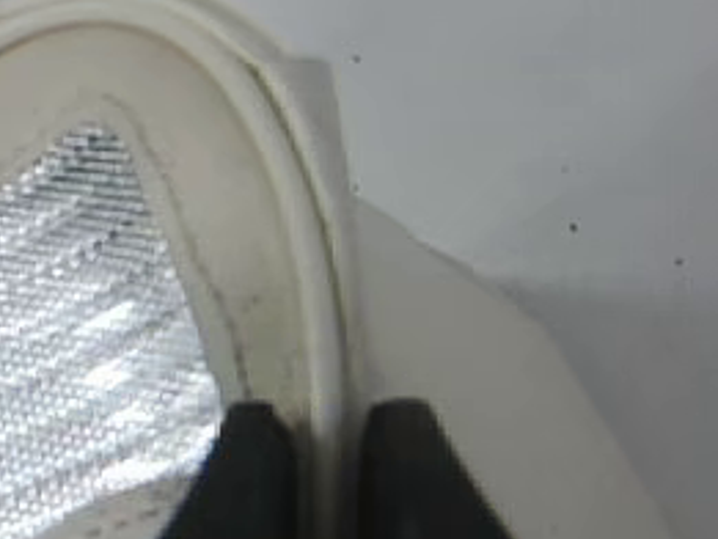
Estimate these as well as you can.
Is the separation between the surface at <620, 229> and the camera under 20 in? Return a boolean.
true

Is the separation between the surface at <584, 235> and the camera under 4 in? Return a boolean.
false

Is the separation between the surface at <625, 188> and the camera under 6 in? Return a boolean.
false

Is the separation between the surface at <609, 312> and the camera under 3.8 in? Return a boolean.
false

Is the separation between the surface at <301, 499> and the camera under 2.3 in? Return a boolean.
false

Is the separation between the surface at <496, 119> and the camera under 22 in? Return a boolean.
true

